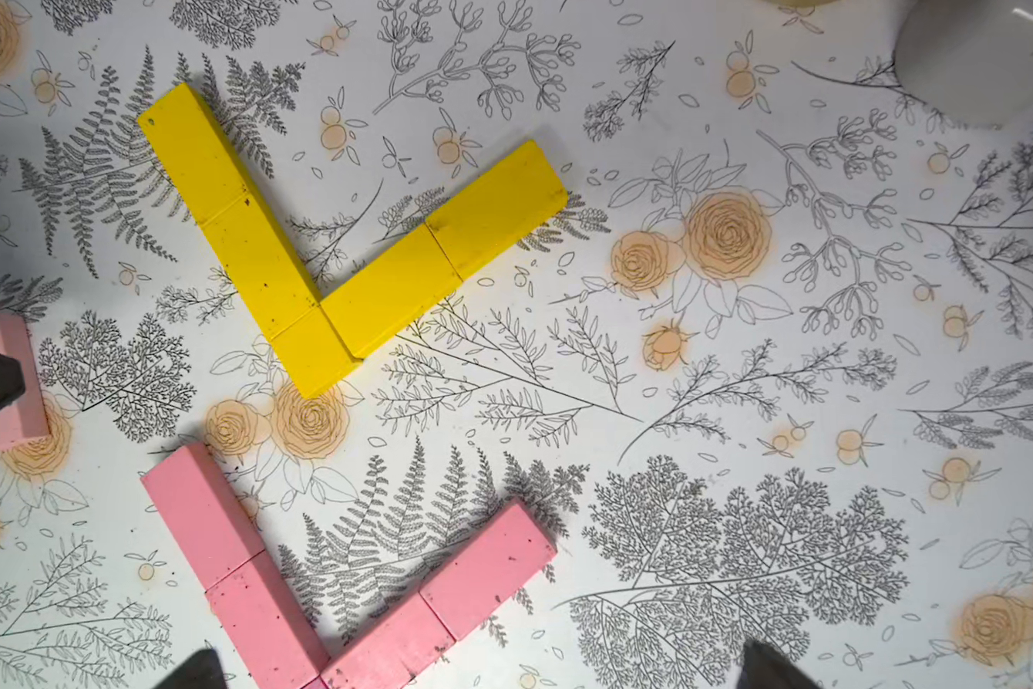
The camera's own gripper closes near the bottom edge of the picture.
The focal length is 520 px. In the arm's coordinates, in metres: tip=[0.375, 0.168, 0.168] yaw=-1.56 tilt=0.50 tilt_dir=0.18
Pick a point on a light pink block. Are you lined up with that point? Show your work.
Light pink block: at (204, 516)
Going straight down, the gripper lands at: (508, 509)
Gap right in the picture: about -0.147 m
Gap up in the picture: about -0.006 m
Picture right, in the arm's axes = (cos(yaw), sin(yaw)) = (cos(-1.56), sin(-1.56)) = (0.011, -1.000)
Picture up, in the arm's axes = (-sin(yaw), cos(yaw)) = (1.000, 0.011)
Move = gap right * picture right + gap up * picture up = -0.147 * (0.011, -1.000) + (-0.006) * (1.000, 0.011) = (-0.008, 0.147) m
New position = tip + move = (0.375, 0.168) + (-0.008, 0.147) = (0.367, 0.315) m
Length of the move = sqrt((-0.008)^2 + 0.147^2) = 0.147 m
Lined up (within 0.02 m)? 0.147 >= 0.02, so no
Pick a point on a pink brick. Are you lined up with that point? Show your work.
Pink brick: at (513, 548)
Going straight down, the gripper lands at: (508, 509)
Gap right in the picture: about 0.002 m
Gap up in the picture: about -0.017 m
Picture right, in the arm's axes = (cos(yaw), sin(yaw)) = (cos(-1.56), sin(-1.56)) = (0.011, -1.000)
Picture up, in the arm's axes = (-sin(yaw), cos(yaw)) = (1.000, 0.011)
Move = gap right * picture right + gap up * picture up = 0.002 * (0.011, -1.000) + (-0.017) * (1.000, 0.011) = (-0.017, -0.002) m
New position = tip + move = (0.375, 0.168) + (-0.017, -0.002) = (0.358, 0.166) m
Length of the move = sqrt((-0.017)^2 + (-0.002)^2) = 0.017 m
Lined up (within 0.02 m)? 0.017 < 0.02, so yes
